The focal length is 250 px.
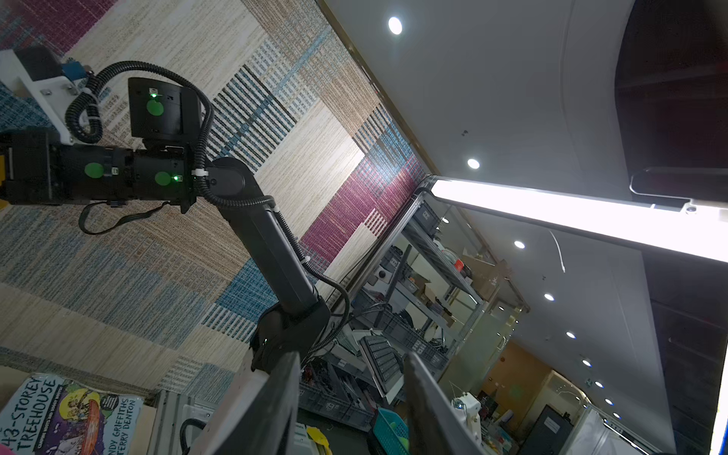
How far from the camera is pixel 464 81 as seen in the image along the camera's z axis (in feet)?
6.251

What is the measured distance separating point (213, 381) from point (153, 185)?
64.6 centimetres

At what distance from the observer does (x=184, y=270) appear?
2.018 ft

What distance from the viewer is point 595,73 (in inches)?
52.73

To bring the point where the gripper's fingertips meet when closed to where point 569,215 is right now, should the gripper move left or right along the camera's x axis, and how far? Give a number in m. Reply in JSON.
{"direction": "right", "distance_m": 0.442}

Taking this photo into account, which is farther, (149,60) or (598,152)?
(598,152)

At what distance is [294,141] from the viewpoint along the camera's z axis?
657 mm

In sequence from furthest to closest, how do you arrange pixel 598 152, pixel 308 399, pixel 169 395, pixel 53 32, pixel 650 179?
pixel 308 399 > pixel 598 152 > pixel 169 395 > pixel 53 32 > pixel 650 179

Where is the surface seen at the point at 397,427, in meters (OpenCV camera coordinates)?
(0.271, 1.078, 1.417)

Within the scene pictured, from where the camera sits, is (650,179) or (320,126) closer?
(650,179)

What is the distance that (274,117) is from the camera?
0.622 m

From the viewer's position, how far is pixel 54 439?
1.374ft

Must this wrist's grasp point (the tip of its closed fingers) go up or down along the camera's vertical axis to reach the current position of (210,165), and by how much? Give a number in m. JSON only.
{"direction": "up", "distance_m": 0.112}

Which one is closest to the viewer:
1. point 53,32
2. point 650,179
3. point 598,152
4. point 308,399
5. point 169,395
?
point 650,179

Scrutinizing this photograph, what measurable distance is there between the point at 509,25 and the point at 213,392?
206.8 centimetres

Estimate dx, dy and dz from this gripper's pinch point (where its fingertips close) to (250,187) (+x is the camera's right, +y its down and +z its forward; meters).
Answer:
(-0.129, -0.091, 0.240)

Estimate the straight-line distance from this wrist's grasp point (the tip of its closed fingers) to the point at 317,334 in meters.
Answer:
0.325

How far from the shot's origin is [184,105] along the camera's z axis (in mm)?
297

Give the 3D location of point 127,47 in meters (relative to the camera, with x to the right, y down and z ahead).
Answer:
(-0.421, -0.306, 0.484)

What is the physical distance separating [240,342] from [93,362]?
1.011 ft

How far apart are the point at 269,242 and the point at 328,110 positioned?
442 millimetres

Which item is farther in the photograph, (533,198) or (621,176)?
(621,176)

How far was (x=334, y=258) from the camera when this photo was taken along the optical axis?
801 millimetres

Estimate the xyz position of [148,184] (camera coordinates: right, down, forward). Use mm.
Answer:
(-226, -38, 288)

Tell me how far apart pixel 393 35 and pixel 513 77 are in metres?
0.955

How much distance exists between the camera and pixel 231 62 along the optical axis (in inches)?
21.97

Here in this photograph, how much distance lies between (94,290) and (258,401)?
721mm
